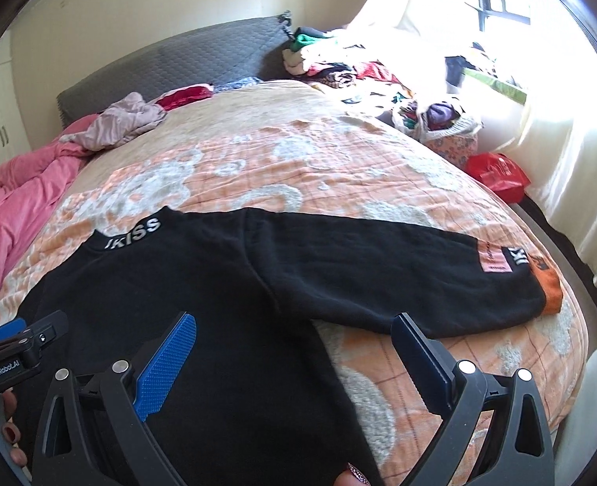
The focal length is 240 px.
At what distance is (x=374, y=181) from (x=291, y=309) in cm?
24.6

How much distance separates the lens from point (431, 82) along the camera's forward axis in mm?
1237

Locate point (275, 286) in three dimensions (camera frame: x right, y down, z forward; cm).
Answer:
(-1.8, 3.5, 19.4)

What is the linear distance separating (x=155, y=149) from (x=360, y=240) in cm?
69.4

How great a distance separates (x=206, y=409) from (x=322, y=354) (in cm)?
9.5

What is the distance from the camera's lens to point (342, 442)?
11.4 cm

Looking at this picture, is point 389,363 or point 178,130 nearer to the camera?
point 389,363

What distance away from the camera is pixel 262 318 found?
0.606ft

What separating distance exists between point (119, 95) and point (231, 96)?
1148 millimetres

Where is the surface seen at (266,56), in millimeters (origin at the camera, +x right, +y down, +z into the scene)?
(-243, -1474, 1482)

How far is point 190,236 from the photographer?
0.271 meters

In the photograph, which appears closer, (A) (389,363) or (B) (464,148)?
(A) (389,363)

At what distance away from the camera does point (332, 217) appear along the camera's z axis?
0.906 ft

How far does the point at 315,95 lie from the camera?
35.14 inches

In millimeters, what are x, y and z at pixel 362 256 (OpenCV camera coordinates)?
(61, 12, 226)

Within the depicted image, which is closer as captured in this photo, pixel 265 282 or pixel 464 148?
pixel 265 282

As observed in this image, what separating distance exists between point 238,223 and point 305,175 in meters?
0.141

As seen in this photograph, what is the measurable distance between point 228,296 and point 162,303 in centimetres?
7.4

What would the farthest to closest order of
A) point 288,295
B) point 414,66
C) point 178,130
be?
point 414,66, point 178,130, point 288,295

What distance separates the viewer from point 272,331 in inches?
6.95

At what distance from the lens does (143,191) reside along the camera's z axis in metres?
0.394

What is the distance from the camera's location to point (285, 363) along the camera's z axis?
159mm

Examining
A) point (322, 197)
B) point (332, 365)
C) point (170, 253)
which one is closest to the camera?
point (332, 365)
